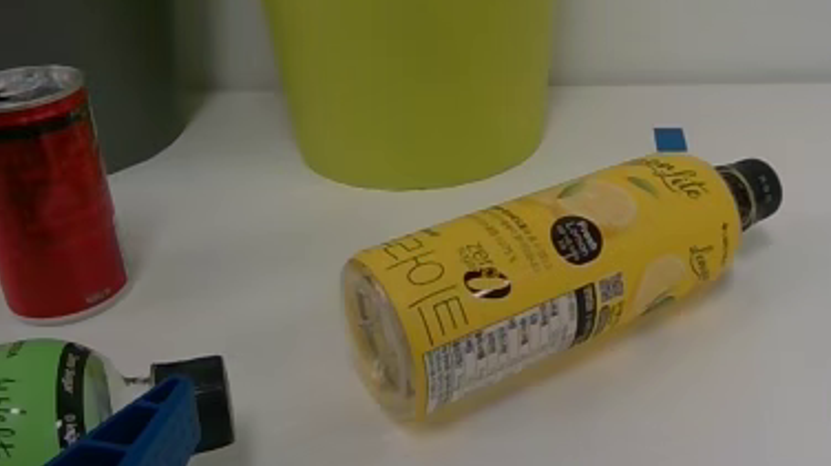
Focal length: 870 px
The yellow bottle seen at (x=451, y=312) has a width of 61 mm.
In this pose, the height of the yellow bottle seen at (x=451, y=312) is 66 mm.
